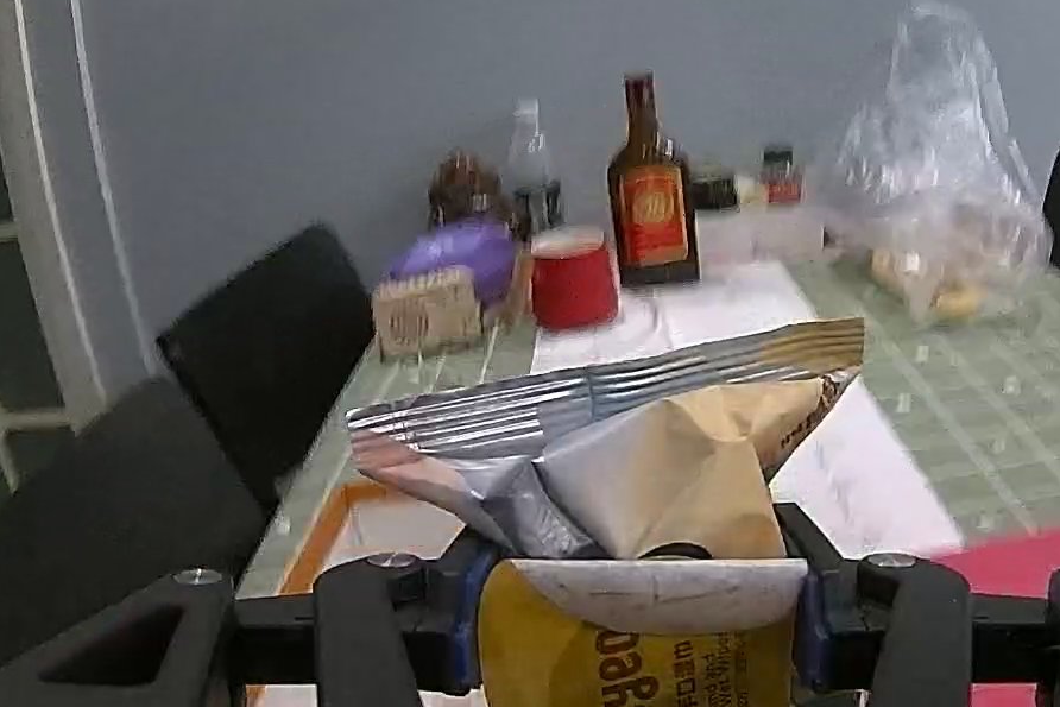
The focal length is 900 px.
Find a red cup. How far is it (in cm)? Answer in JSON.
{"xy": [575, 281], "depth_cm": 92.6}
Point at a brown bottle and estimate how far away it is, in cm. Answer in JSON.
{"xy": [649, 197], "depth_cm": 102.0}
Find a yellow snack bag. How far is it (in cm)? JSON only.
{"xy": [647, 661], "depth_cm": 10.9}
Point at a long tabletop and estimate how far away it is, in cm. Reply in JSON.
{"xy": [1027, 423], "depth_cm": 64.1}
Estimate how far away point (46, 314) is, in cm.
123.2
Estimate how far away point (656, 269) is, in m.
1.05
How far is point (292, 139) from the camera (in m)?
1.15
